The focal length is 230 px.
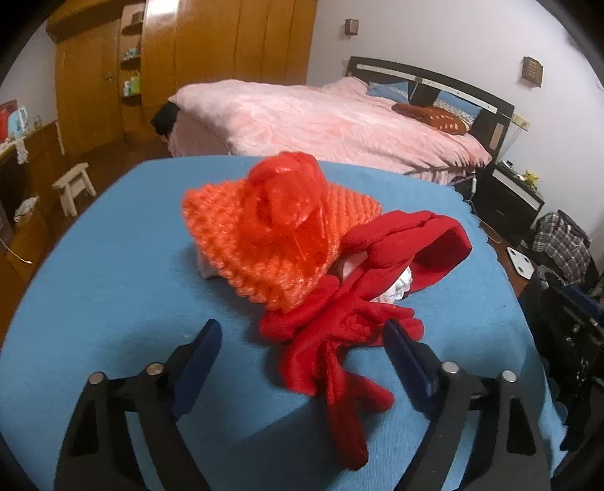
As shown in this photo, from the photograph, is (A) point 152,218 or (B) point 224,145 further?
(B) point 224,145

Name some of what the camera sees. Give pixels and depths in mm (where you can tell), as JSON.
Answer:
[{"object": "crumpled red plastic bag", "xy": [287, 204], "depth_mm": 99}, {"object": "small stool", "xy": [74, 185]}, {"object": "blue table", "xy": [113, 287], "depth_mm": 147}]

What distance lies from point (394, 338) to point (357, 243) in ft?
0.196

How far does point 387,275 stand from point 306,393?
8.1 cm

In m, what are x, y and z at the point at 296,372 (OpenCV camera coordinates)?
(-0.003, 0.058, 0.106)

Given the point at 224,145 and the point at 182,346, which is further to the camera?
the point at 224,145

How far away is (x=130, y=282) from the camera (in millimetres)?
154

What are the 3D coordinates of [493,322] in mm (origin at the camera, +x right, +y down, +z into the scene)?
(190, 65, 165)

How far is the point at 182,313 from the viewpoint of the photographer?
145mm

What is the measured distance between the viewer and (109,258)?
0.167 metres

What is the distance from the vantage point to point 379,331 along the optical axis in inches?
4.88

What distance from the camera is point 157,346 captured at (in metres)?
0.124

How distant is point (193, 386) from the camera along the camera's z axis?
7.1 centimetres

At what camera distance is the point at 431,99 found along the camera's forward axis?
1505 mm

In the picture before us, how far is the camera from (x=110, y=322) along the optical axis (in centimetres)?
12.5

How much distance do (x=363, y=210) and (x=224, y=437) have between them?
18.1 centimetres

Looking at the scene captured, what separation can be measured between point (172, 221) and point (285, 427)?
0.214 metres

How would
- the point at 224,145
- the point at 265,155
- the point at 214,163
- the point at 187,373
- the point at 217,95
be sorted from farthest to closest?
the point at 217,95 → the point at 224,145 → the point at 265,155 → the point at 214,163 → the point at 187,373
